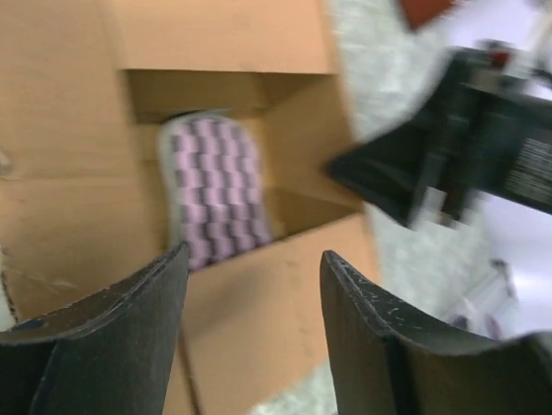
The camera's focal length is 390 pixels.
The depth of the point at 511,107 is 18.9 cm.
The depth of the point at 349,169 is 25.7 cm.
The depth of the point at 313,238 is 24.2 cm.
